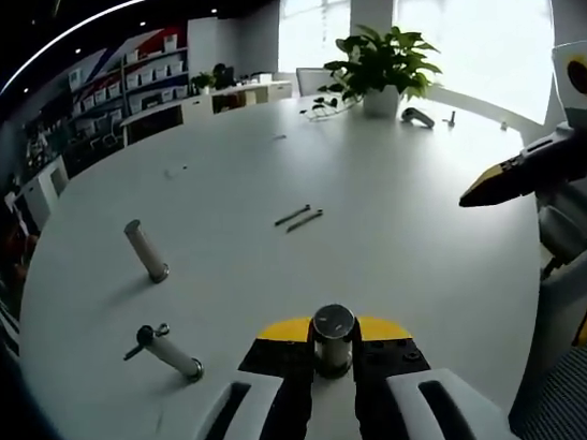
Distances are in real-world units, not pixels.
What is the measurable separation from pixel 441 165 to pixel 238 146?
1.463 ft

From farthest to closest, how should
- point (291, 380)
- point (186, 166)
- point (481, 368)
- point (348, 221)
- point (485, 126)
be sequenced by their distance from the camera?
point (485, 126), point (186, 166), point (348, 221), point (481, 368), point (291, 380)

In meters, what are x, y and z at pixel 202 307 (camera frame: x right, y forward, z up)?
(-0.083, 0.179, -0.076)

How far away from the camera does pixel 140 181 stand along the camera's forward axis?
0.409 metres

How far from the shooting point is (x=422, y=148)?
455mm

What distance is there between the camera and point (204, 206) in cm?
30.6

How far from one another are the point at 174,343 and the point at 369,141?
1.727 ft

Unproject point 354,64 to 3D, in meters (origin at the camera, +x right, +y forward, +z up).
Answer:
(0.184, 0.613, 0.523)

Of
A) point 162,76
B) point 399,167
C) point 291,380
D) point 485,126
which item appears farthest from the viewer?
point 162,76

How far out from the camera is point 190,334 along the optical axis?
158 mm

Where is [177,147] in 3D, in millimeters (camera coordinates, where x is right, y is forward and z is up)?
(-338, 565, 201)

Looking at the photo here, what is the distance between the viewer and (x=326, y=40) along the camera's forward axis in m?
2.526

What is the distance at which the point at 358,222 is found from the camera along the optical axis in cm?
25.5

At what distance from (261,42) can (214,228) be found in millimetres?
4966

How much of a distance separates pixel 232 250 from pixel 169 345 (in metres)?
0.136

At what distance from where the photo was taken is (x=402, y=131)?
57.0cm

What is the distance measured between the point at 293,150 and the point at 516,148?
3.047 feet

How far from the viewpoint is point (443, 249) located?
0.206 meters

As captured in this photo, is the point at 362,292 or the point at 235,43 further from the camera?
the point at 235,43

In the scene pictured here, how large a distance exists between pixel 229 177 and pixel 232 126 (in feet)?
1.330

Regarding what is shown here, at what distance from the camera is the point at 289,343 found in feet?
0.276

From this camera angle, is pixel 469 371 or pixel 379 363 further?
pixel 469 371

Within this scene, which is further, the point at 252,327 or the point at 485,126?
the point at 485,126
